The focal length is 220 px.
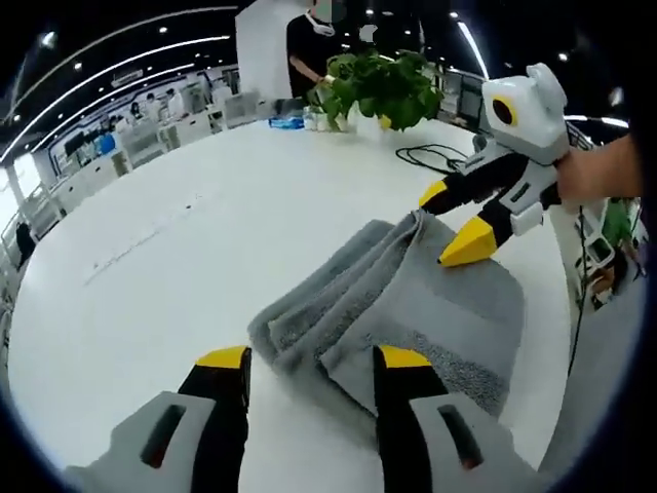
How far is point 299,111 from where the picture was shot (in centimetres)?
64.6

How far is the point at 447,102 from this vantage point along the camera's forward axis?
14.984 feet

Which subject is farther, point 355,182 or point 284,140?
point 284,140

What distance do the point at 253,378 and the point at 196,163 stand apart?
0.552 metres

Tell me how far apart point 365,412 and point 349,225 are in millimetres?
208

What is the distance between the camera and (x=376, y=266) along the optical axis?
0.159 metres

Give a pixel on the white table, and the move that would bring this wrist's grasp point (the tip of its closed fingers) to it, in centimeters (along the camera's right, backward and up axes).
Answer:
(206, 236), offset (-14.4, -12.9, 6.8)

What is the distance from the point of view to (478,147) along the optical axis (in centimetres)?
51.1

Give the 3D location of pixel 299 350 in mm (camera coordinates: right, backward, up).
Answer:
(-14, -133, -67)

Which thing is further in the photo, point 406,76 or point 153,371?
point 406,76

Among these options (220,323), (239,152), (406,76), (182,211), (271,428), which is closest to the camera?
(271,428)

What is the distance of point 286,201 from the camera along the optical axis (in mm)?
310

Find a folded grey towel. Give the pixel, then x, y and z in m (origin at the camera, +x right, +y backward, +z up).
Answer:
(411, 297), at (0.064, -0.144, -0.034)

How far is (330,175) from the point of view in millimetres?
377

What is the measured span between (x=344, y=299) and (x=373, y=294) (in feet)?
0.069

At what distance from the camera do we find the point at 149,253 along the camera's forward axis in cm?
23.2

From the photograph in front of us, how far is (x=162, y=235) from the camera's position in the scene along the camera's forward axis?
26.0cm

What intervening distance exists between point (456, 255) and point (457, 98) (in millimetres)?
7284

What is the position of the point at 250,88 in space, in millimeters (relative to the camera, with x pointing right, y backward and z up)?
(-1127, -2671, 2596)
